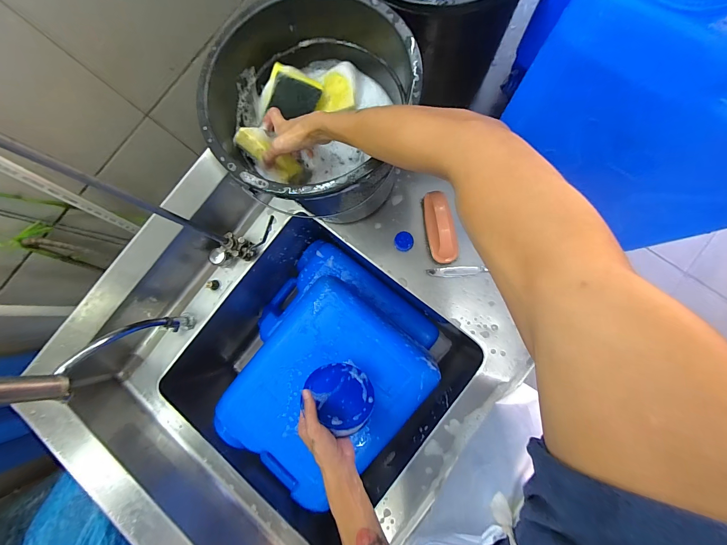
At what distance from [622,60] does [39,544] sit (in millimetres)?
1230

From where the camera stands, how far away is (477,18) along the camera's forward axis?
0.505 metres

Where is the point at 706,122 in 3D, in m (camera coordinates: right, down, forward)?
(0.340, -0.149, 0.308)

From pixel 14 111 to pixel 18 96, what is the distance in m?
0.023

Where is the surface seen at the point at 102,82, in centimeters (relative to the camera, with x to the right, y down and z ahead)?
(-45.7, -33.4, 54.4)

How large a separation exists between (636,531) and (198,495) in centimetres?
74.5

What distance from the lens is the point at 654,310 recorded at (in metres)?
0.151

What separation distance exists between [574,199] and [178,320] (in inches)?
27.62

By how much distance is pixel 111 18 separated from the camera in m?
0.499

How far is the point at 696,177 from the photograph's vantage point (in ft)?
1.162

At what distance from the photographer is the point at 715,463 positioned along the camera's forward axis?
0.395 ft

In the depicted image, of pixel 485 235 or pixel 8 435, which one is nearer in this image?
pixel 485 235

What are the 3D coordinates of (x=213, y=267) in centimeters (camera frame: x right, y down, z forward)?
(-32.8, -1.1, 68.0)

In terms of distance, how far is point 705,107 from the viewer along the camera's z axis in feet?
0.976

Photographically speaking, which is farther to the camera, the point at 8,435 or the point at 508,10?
the point at 8,435

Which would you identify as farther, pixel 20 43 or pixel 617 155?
pixel 20 43

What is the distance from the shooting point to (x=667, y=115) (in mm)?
322

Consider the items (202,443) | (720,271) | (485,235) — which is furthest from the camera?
(720,271)

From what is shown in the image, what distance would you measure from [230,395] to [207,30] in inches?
28.65

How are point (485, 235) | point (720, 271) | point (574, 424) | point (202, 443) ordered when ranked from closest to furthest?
point (574, 424)
point (485, 235)
point (202, 443)
point (720, 271)

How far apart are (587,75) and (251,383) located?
27.82 inches

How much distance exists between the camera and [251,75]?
1.640ft

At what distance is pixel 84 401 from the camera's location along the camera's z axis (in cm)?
60.1
